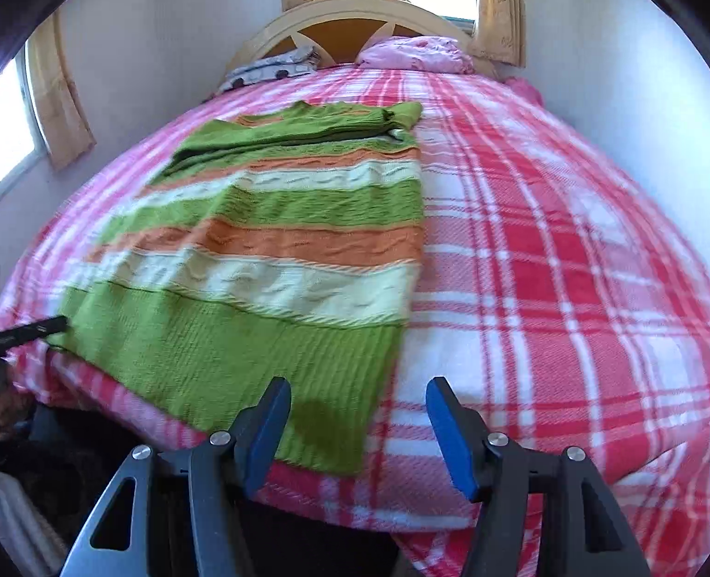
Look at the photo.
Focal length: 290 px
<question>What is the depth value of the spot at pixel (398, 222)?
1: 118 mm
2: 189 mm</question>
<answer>2: 189 mm</answer>
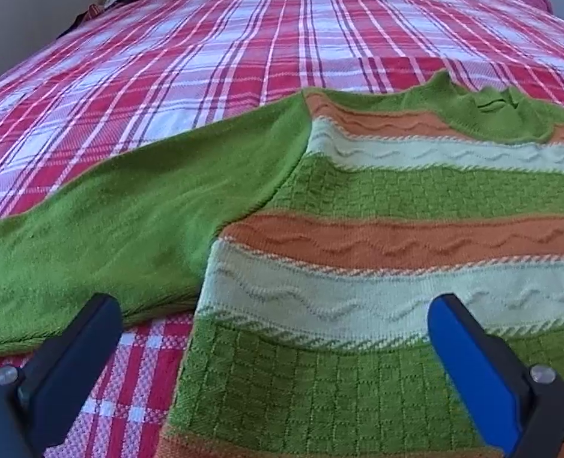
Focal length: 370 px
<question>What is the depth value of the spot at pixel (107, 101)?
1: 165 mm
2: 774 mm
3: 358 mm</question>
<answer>3: 358 mm</answer>
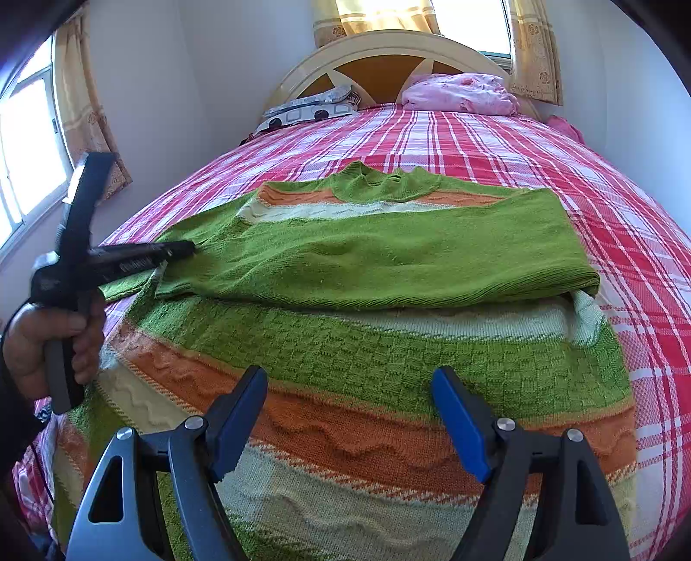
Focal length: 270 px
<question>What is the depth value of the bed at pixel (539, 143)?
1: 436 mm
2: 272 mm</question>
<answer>1: 436 mm</answer>
